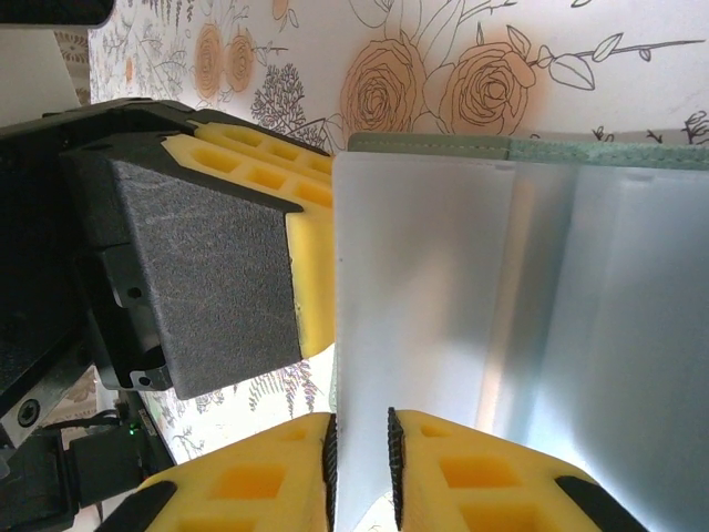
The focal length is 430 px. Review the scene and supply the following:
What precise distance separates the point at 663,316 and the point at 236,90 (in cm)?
20.6

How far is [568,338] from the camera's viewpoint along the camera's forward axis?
10.0 cm

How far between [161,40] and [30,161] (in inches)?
10.41

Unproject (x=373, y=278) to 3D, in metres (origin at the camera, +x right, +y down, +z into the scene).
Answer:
(0.004, 0.003, 0.095)

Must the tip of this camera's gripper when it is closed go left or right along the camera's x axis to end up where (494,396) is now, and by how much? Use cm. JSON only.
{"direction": "right", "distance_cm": 3.5}

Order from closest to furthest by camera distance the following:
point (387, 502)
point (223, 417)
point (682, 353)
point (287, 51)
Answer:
point (682, 353) < point (387, 502) < point (287, 51) < point (223, 417)

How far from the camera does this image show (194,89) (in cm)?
26.1

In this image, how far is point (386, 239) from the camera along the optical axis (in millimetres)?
93

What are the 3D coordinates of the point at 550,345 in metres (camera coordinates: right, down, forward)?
(0.046, 0.019, 0.103)

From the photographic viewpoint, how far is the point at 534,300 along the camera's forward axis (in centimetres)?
10.3

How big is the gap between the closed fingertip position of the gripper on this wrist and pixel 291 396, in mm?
121

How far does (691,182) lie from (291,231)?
7.5 cm

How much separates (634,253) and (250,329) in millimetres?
82

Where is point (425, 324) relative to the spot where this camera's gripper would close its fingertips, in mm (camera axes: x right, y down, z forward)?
(15, -21, 12)

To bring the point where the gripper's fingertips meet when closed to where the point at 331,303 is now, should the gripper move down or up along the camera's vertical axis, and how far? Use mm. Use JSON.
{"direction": "up", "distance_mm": 27}

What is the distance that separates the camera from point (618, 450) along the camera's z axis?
3.72 inches

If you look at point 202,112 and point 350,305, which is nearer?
point 350,305

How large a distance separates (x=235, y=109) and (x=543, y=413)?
0.647 ft

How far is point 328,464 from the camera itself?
0.079m

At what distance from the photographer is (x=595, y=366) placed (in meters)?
0.097

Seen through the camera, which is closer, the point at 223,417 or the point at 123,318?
the point at 123,318

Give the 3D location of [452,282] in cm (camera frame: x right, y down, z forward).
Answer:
(2.3, 0.4, 10.4)

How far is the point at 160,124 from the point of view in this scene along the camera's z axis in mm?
108

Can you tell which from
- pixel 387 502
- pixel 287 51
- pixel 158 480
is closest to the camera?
pixel 158 480

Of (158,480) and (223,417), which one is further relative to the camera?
(223,417)

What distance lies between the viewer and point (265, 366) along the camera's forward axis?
0.326 ft
